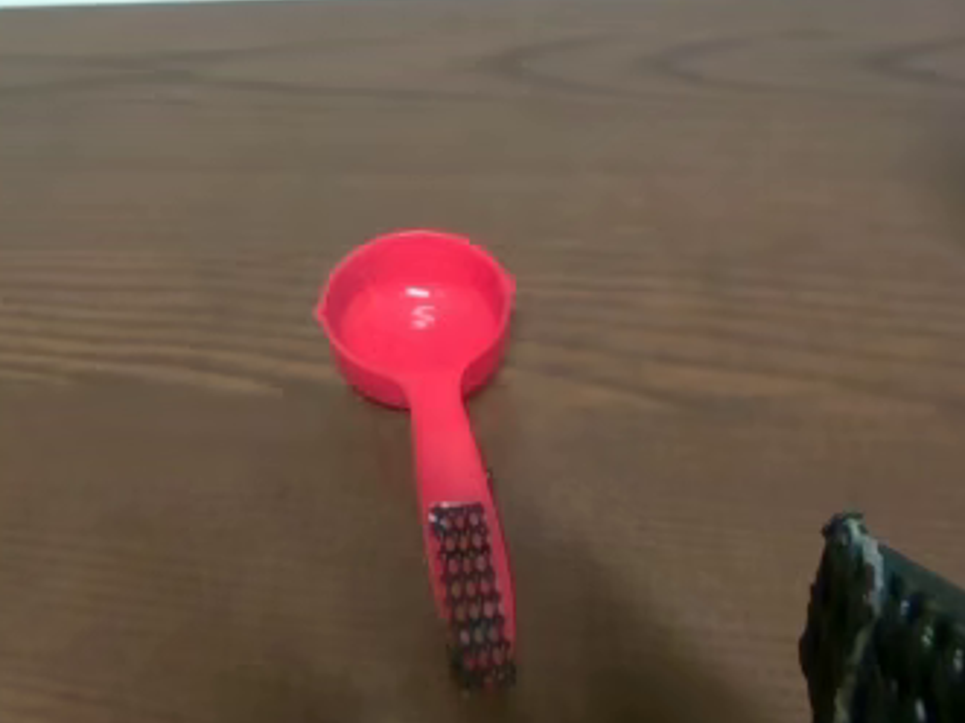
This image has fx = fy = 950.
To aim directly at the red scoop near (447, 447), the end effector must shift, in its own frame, down.
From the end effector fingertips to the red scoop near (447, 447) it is 18.6 centimetres.
